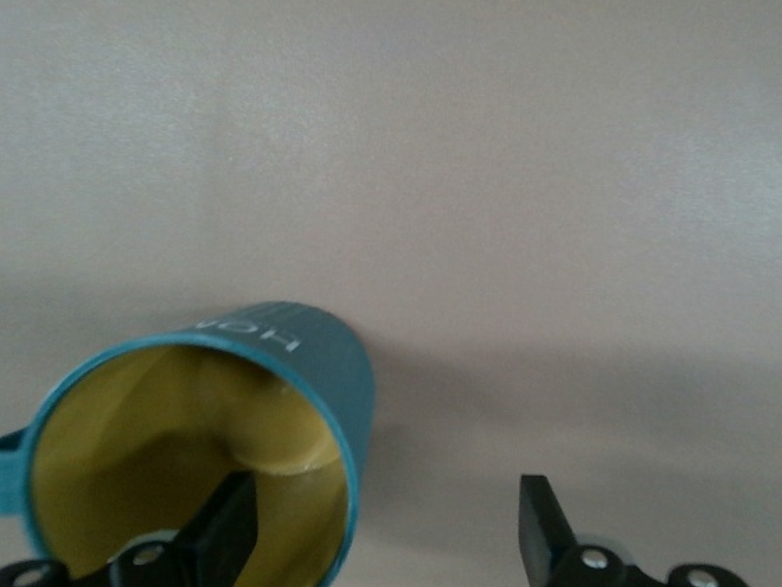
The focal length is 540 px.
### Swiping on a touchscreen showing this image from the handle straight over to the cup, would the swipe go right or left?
right

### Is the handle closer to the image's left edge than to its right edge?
yes

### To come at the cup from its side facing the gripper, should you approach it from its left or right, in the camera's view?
right

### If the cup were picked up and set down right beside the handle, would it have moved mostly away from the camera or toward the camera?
toward the camera

